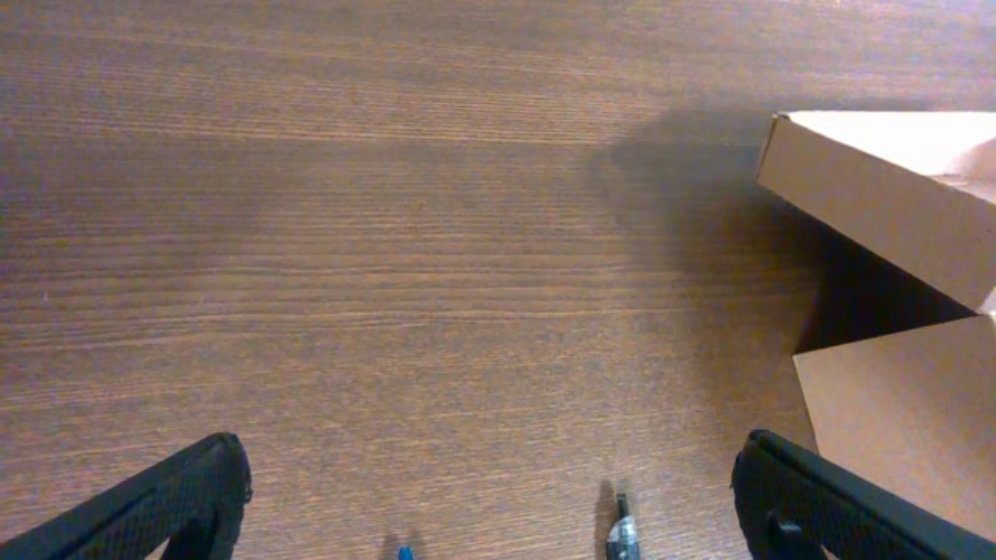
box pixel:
(912,413)
